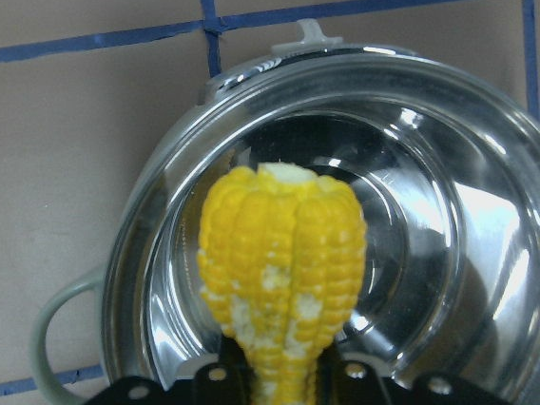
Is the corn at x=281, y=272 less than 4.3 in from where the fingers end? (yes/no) yes
